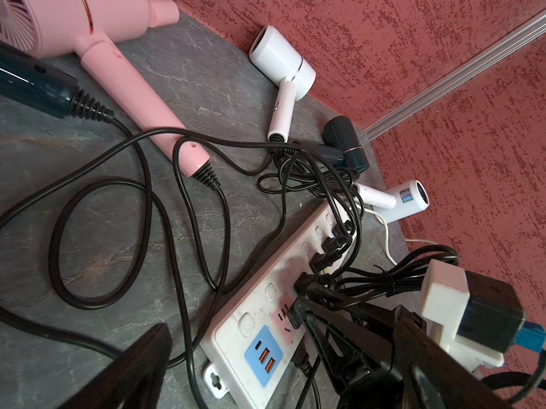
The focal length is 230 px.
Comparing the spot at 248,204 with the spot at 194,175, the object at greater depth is the spot at 248,204.
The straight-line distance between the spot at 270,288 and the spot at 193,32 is 36 cm.
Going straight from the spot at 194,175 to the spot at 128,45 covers 16 cm.
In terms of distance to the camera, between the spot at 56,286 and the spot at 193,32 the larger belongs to the spot at 193,32.
